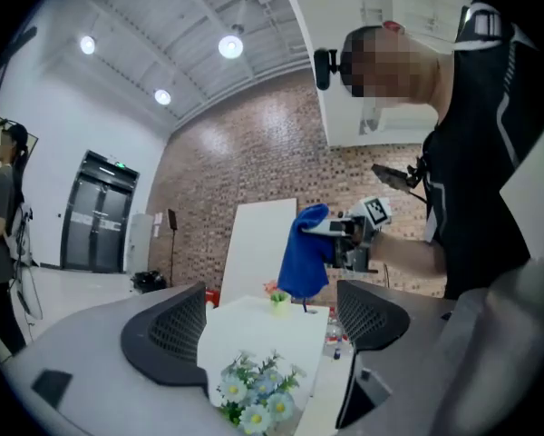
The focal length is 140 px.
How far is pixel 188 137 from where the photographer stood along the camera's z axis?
355.1 centimetres

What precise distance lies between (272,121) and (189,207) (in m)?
2.419

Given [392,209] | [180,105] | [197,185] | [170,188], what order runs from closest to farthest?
[392,209] → [197,185] → [170,188] → [180,105]

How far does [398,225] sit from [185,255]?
3.398 metres

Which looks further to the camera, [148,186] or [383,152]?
[148,186]

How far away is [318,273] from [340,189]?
5.324 ft

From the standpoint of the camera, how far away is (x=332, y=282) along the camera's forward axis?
1.349 metres

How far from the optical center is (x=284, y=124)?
2177 mm

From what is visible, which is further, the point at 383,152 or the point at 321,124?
the point at 321,124

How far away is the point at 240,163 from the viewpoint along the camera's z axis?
232.4cm

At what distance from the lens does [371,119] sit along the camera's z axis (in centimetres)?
151.1

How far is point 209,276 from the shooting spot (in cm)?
205.3

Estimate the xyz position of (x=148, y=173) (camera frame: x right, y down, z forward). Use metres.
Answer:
(-4.318, -1.520, 3.714)

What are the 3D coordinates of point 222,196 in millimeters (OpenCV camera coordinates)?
(-863, -372, 2306)

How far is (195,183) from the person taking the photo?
2728 mm

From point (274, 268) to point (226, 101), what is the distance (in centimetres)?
468.1

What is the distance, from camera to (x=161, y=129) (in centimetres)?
392.3
